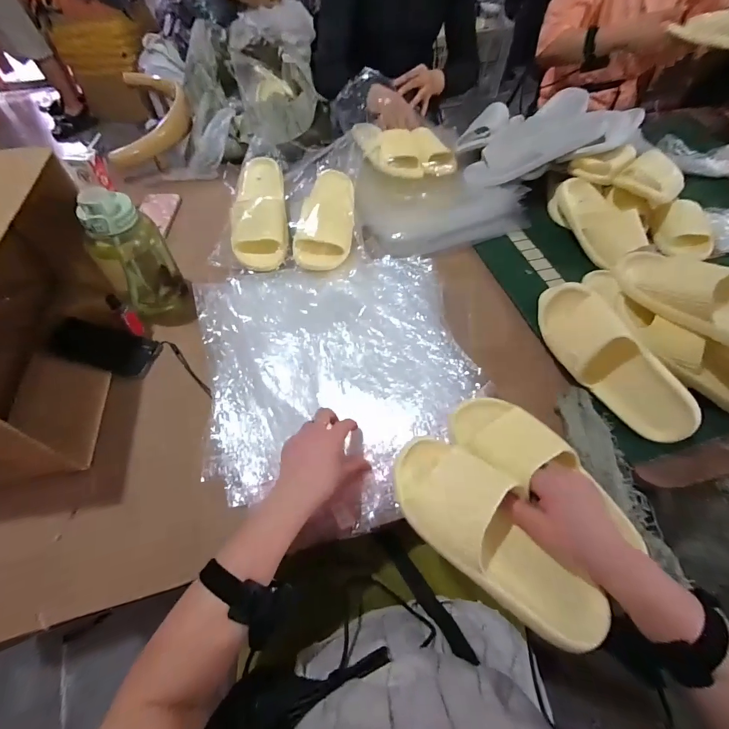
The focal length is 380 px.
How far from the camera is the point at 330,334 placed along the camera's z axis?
62.8 centimetres

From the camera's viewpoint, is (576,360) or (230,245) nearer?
(576,360)

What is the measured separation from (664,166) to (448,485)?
0.896 m

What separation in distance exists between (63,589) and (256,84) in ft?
4.101

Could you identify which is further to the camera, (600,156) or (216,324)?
(600,156)

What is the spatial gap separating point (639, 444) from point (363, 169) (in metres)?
0.728

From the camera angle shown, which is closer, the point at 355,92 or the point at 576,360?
the point at 576,360

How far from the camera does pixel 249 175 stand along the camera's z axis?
76.7cm

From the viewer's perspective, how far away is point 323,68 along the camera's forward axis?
111.9cm

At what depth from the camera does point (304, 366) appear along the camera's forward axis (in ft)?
1.951

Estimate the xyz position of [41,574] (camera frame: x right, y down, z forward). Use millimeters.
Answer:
(-429, 278, 498)

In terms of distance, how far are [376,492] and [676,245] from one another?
2.832 ft

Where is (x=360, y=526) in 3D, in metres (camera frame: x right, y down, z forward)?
(-0.005, 0.213, 0.494)

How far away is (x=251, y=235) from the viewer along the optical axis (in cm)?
69.1

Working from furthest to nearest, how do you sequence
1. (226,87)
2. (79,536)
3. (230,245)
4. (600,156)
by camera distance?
1. (226,87)
2. (600,156)
3. (230,245)
4. (79,536)

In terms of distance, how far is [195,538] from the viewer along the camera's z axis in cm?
68.7

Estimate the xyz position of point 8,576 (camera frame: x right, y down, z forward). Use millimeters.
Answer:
(-453, 270, 478)

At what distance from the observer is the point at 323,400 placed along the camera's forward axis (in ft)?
1.867

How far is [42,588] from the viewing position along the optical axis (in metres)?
0.497

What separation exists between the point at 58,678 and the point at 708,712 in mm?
1353

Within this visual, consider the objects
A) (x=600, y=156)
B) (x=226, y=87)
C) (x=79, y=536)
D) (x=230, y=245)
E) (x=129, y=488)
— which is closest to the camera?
(x=79, y=536)

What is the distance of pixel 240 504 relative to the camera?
0.490m

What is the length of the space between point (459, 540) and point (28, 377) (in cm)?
65.2
